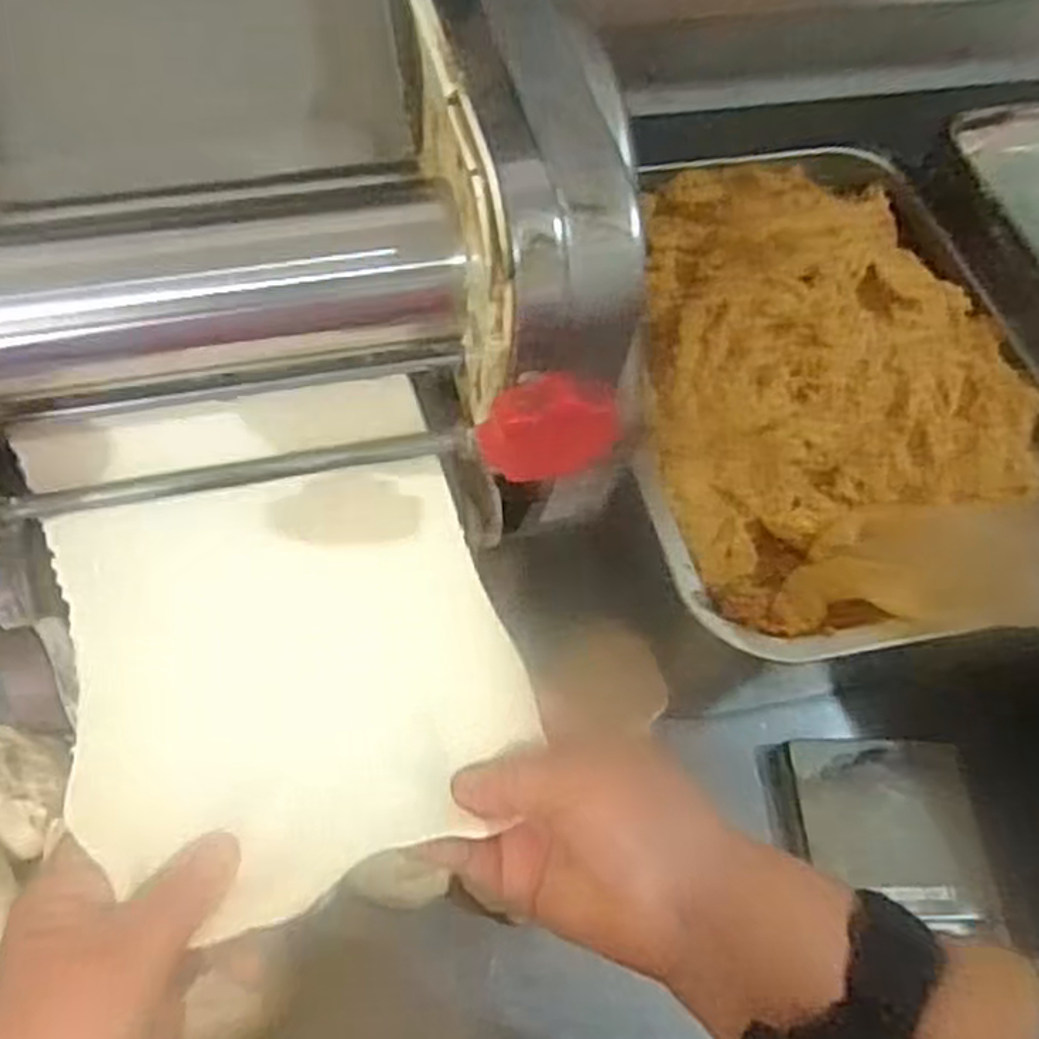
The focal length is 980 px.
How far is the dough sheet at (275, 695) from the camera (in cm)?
37.3
